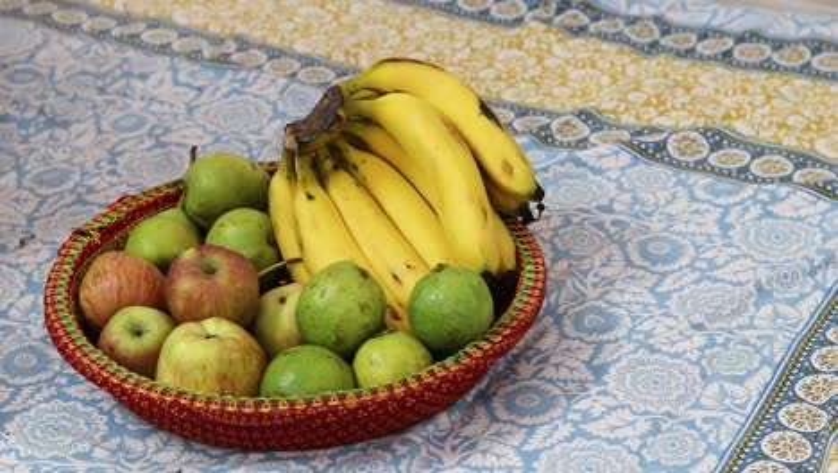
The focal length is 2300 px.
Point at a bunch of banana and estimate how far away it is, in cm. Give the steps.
Pixel: (401, 181)
Edges: (269, 192), (530, 174)
Size in pixels = sqrt((530 - 269)^2 + (192 - 174)^2) = 262 px
True size: about 18.5 cm
Distance from the camera = focal length * true size / size in pixels = 2300 * 18.5 / 262 = 162.4 cm
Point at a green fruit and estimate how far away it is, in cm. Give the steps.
Pixel: (341, 309)
Edges: (317, 343), (364, 269)
Size in pixels = sqrt((364 - 317)^2 + (343 - 269)^2) = 88 px
True size: about 5.7 cm
Distance from the camera = focal length * true size / size in pixels = 2300 * 5.7 / 88 = 149.0 cm
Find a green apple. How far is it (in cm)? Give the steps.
Pixel: (212, 359)
Edges: (160, 353), (265, 364)
Size in pixels = sqrt((265 - 160)^2 + (364 - 353)^2) = 106 px
True size: about 6.9 cm
Distance from the camera = focal length * true size / size in pixels = 2300 * 6.9 / 106 = 149.7 cm
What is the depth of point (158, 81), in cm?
210.5
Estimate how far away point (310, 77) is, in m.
2.106
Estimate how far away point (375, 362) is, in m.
1.497
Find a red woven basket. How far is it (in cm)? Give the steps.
Pixel: (271, 411)
Edges: (49, 328), (478, 378)
Size in pixels = sqrt((478 - 49)^2 + (378 - 328)^2) = 432 px
True size: about 28.2 cm
Distance from the camera = focal length * true size / size in pixels = 2300 * 28.2 / 432 = 150.1 cm
